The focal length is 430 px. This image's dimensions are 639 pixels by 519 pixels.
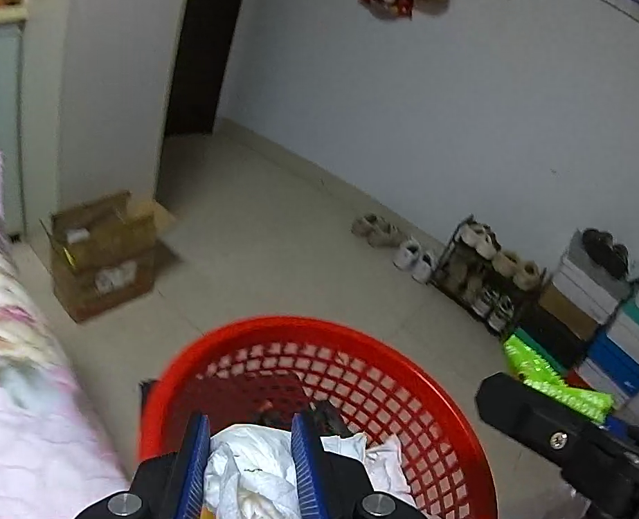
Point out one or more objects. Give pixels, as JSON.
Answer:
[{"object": "round red plastic mesh basket", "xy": [448, 416]}]

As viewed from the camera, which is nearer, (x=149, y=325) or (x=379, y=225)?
(x=149, y=325)

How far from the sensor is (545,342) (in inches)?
58.72

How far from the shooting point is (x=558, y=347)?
146.2 cm

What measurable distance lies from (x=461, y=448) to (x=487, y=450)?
1.088m

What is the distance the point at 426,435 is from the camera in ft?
0.888

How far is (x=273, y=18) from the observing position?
6.512 ft

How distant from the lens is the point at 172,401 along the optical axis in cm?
18.9

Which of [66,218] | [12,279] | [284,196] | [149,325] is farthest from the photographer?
[284,196]

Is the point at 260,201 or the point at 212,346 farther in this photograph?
the point at 260,201

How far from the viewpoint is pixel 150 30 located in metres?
0.874

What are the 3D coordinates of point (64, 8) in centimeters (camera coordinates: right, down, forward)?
(-50.3, -56.8, 67.8)

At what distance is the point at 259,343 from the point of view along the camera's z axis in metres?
0.262

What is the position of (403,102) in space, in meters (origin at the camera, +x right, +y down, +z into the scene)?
(0.395, -0.709, 1.810)

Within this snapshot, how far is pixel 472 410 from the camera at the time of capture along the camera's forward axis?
124.2 centimetres

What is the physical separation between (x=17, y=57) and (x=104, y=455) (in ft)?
3.781

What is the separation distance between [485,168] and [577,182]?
408mm

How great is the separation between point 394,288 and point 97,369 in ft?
3.652
